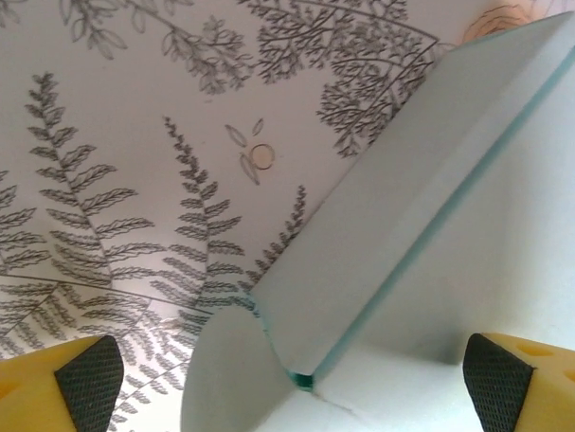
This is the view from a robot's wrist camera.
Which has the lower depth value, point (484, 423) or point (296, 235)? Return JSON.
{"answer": "point (484, 423)"}
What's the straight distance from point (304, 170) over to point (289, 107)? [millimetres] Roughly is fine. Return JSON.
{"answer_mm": 19}
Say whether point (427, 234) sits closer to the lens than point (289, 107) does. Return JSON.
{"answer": true}
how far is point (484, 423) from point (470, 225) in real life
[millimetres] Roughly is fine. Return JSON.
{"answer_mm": 47}
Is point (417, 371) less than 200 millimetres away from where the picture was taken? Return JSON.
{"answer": true}
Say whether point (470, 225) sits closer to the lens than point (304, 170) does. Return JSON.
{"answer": true}
